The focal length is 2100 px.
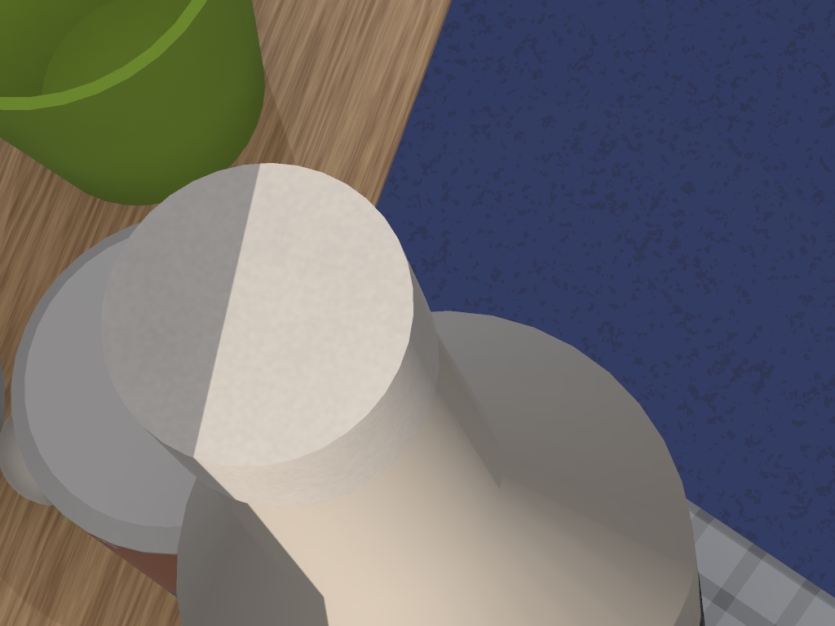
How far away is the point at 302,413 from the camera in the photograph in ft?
0.634

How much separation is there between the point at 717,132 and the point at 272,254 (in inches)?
42.14

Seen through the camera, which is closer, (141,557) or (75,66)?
(141,557)

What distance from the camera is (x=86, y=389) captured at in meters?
0.389

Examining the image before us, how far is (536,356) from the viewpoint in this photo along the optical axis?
29.3 centimetres

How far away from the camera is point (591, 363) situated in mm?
308

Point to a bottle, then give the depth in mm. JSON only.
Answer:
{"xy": [378, 430], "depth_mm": 198}

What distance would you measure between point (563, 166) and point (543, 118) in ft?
0.111

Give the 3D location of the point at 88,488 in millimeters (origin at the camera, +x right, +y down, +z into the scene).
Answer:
(-60, 32, 382)

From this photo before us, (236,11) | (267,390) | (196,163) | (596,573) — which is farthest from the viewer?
(196,163)

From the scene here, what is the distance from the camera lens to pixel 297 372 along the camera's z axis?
19.5 centimetres

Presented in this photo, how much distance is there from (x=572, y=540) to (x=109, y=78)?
0.690 feet

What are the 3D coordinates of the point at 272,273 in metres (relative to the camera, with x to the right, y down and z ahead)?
(-0.014, -0.004, 0.198)

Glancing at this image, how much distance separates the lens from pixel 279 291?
19.7cm

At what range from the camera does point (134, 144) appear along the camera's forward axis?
0.483 m

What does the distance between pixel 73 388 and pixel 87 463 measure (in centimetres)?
1.5

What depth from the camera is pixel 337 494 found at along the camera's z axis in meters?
0.207
